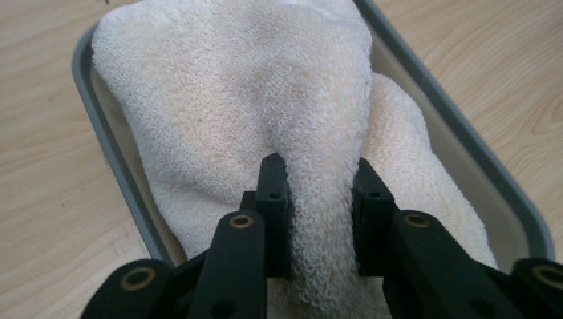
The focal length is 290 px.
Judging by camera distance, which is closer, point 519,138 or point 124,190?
point 124,190

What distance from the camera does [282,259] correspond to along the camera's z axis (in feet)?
0.26

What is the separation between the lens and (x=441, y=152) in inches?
7.69

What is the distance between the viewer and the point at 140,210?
140mm

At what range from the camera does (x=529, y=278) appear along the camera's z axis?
0.189 feet

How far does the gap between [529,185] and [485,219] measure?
126mm

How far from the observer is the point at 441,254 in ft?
0.20

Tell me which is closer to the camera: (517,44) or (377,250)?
(377,250)

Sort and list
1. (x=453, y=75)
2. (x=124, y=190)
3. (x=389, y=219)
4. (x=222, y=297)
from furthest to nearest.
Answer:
(x=453, y=75) → (x=124, y=190) → (x=389, y=219) → (x=222, y=297)

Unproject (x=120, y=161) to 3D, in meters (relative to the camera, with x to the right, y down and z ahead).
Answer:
(-0.086, 0.001, 0.154)

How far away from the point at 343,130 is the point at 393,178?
0.04 m

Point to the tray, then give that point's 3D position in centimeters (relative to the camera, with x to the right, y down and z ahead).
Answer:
[109, 152], at (-9.1, -0.4, 15.3)

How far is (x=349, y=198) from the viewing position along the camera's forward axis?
86mm

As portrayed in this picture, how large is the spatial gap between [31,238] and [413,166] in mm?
273

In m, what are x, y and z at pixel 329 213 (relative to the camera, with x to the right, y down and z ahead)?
(0.014, 0.016, 0.084)

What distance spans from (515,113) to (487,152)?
16.5cm

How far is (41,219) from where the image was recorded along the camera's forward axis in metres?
0.22

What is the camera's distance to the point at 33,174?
234mm
